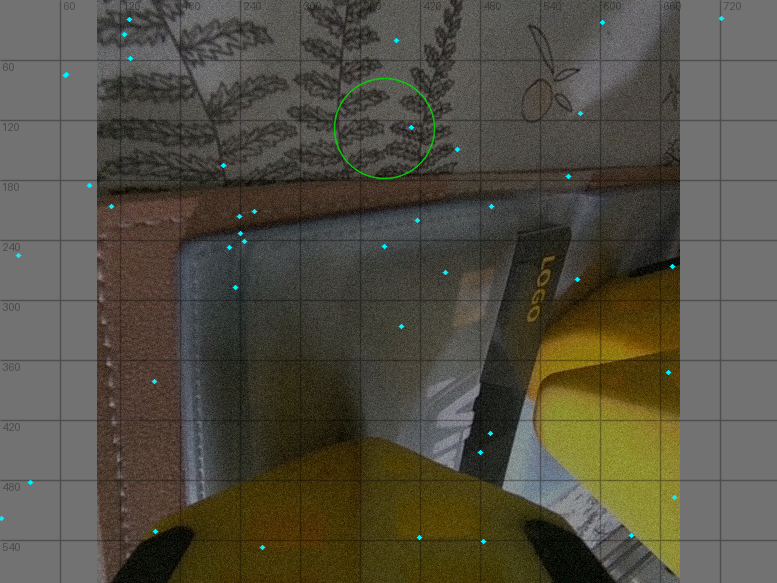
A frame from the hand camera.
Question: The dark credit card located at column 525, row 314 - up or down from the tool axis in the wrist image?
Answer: Up.

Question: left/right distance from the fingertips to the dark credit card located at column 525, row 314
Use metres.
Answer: Right by 0.035m.

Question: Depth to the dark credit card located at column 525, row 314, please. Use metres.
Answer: About 0.110m.

